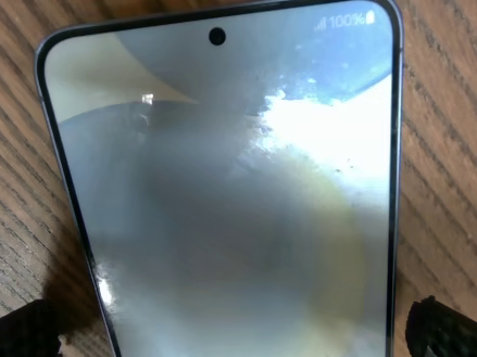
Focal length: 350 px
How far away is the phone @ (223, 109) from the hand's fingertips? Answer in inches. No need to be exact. 2
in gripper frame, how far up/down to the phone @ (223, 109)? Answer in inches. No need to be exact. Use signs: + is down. -2
